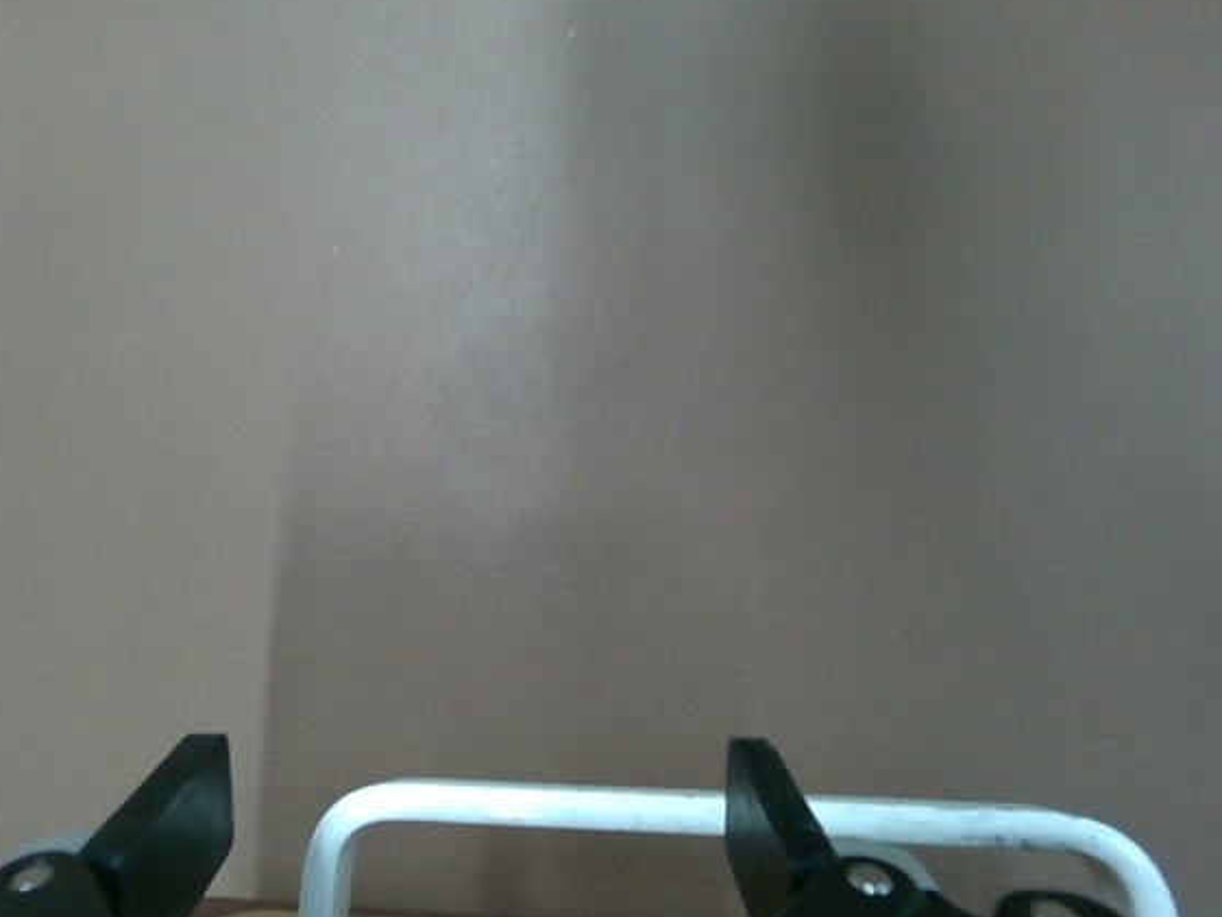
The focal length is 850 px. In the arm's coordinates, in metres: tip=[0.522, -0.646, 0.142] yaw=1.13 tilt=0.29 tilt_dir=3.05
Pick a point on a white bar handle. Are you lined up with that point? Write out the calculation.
White bar handle: at (595, 809)
Where the gripper would land: (491, 770)
Offset right in the picture ≈ 0.022 m
Offset up in the picture ≈ -0.009 m
Picture right, in the arm's axes = (cos(yaw), sin(yaw)) = (cos(1.13), sin(1.13)) = (0.427, 0.904)
Picture up, in the arm's axes = (-sin(yaw), cos(yaw)) = (-0.904, 0.427)
Move = offset right × picture right + offset up × picture up = 0.022 × (0.427, 0.904) + (-0.009) × (-0.904, 0.427) = (0.018, 0.016) m
Goal = tip + move = (0.522, -0.646) + (0.018, 0.016) = (0.540, -0.630) m
Distance to move = √(0.018² + 0.016²) = 0.024 m
Lined up (within 0.02 m)? 0.024 ≥ 0.02, so no
